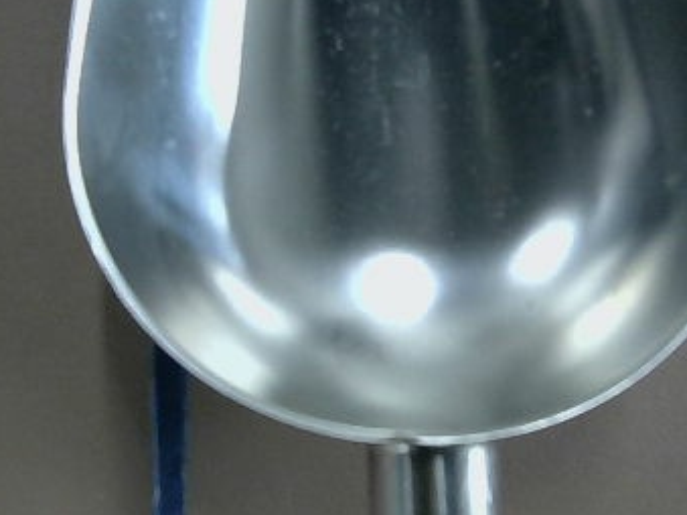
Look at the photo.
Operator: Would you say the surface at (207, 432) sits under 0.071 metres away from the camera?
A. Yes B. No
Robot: B.
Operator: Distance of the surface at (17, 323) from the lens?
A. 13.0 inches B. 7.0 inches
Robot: B.
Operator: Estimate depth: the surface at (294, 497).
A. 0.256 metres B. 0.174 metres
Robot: B.
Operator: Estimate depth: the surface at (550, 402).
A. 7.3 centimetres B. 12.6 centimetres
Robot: B.
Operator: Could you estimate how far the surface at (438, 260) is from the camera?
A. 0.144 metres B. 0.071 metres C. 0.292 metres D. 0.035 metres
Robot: A.
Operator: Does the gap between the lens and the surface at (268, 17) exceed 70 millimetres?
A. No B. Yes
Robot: B.
